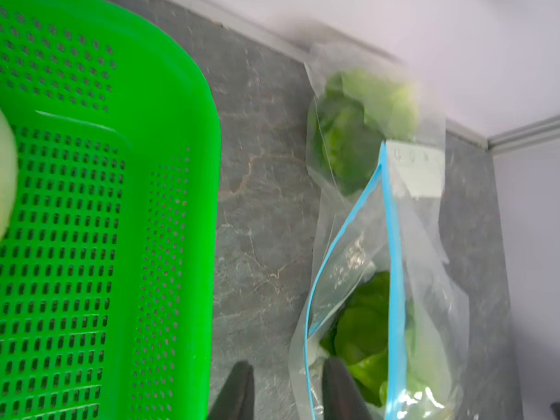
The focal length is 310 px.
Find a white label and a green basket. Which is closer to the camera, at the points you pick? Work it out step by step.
White label: at (417, 163), depth ≈ 33.9 cm
Green basket: at (85, 391), depth ≈ 22.7 cm
Comparison: 22.7 < 33.9
Answer: green basket
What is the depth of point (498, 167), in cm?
73.8
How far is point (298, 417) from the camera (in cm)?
32.2
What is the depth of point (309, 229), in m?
0.369
